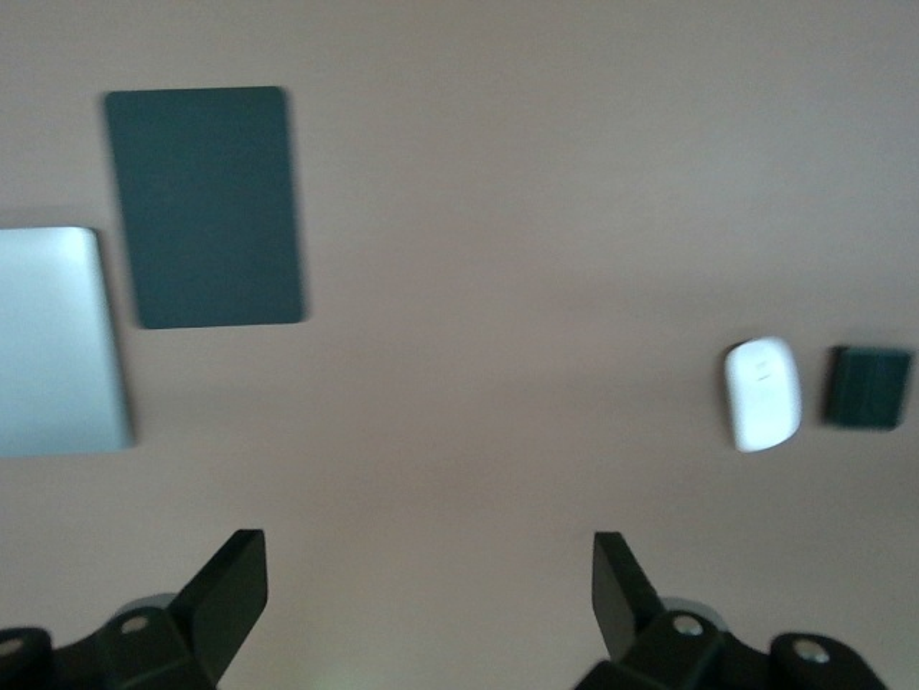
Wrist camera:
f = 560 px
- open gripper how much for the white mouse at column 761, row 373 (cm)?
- 6.8 centimeters
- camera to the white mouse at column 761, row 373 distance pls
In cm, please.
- 53.1 centimeters
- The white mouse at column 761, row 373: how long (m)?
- 0.107 meters
